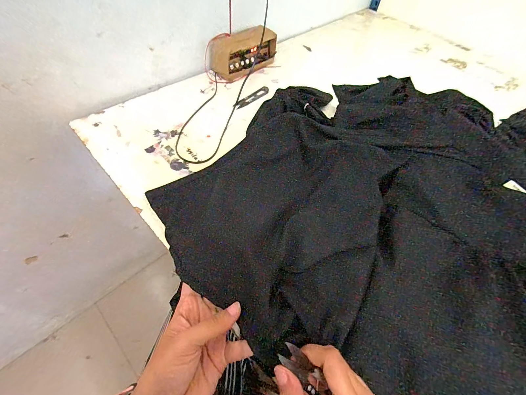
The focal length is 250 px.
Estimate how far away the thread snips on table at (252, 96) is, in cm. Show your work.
Endpoints: (236, 107), (268, 88)
Real size ≈ 9.6 cm
Size in the image = √((268 - 236)² + (107 - 88)²) = 37 px
Distance = focal length × real size / size in the image = 250 × 9.6 / 37 = 64.9 cm
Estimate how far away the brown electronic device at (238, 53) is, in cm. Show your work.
Endpoints: (207, 63), (276, 45)
Real size ≈ 19.5 cm
Size in the image = √((276 - 207)² + (63 - 45)²) = 71 px
Distance = focal length × real size / size in the image = 250 × 19.5 / 71 = 68.7 cm
